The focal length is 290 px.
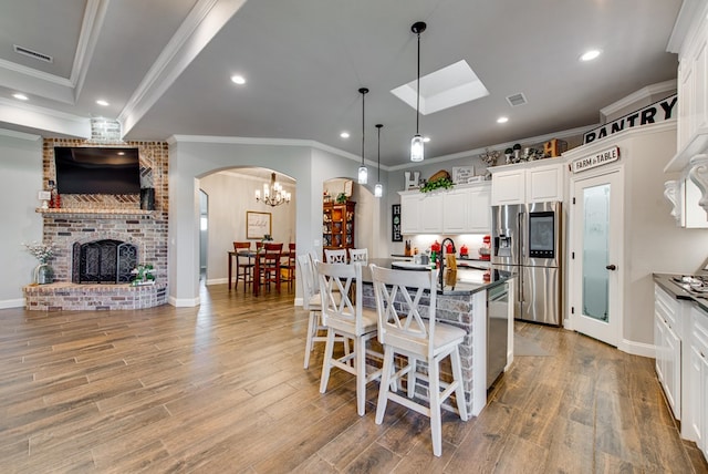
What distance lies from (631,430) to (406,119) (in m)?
3.94

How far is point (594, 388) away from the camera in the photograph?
247 centimetres

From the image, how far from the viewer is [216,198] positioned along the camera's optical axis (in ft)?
24.9

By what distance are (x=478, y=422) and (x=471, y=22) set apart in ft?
9.84

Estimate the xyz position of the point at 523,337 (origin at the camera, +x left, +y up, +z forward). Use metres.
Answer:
(-2.16, -1.27, 3.73)

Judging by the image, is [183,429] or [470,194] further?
[470,194]

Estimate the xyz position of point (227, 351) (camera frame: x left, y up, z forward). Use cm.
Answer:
(137, -124, 318)

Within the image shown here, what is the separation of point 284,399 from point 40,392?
1936mm

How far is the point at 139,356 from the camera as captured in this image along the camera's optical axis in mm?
3033

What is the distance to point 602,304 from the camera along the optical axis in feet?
11.7

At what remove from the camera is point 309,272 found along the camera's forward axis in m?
3.04

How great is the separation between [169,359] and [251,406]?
1356 millimetres

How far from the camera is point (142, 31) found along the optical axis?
9.55ft

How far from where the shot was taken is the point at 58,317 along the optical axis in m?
4.39

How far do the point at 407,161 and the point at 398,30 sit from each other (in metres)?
4.25

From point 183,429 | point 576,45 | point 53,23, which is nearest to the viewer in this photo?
point 183,429

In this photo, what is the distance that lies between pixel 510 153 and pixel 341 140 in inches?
116

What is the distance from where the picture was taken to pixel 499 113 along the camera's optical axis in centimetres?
407

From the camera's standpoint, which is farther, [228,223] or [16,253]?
[228,223]

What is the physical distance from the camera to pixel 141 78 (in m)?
3.76

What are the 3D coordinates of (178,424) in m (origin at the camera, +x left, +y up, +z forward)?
(1.17, -1.25, 1.96)

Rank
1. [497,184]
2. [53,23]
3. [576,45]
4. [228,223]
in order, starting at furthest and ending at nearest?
[228,223], [497,184], [53,23], [576,45]

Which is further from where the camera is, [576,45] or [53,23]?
[53,23]
